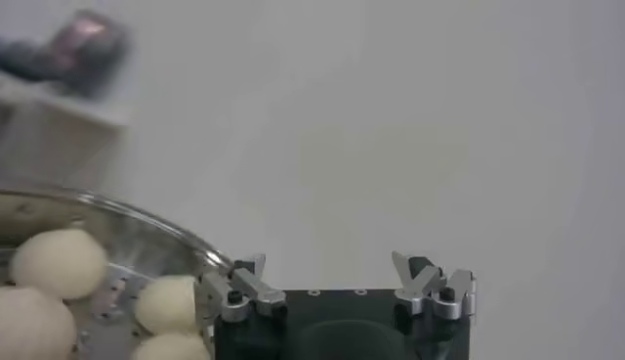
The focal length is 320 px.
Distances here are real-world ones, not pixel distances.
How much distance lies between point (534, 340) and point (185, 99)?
823 millimetres

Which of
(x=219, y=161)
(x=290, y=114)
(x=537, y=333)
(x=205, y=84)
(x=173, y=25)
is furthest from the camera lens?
(x=173, y=25)

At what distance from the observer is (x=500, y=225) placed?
0.44 m

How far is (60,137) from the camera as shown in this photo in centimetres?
104.6

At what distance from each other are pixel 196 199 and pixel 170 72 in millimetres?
371

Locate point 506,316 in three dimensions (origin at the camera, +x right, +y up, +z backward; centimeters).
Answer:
(25.0, -17.4, -42.2)

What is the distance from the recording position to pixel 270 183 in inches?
24.71

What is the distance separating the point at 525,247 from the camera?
0.43 metres

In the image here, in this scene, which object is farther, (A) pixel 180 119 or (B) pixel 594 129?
(A) pixel 180 119

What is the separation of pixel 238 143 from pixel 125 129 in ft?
1.44

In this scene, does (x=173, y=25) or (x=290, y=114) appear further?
(x=173, y=25)

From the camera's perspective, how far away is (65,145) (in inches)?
40.57

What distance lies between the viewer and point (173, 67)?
0.85 m

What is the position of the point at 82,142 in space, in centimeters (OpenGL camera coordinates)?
(-73.0, 12.9, -100.3)

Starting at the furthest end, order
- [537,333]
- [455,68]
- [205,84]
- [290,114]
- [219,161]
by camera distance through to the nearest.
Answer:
[205,84], [219,161], [290,114], [455,68], [537,333]

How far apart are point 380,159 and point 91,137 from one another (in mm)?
926

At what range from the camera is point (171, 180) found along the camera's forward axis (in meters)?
0.77

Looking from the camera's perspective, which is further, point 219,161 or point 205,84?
point 205,84

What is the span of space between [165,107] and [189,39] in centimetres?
18.5

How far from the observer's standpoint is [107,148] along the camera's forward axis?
3.047 ft

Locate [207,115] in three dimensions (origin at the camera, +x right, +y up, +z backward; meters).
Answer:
(-0.250, 0.156, -0.745)

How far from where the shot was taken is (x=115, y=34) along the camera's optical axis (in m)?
1.00

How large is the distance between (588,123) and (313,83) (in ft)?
1.42
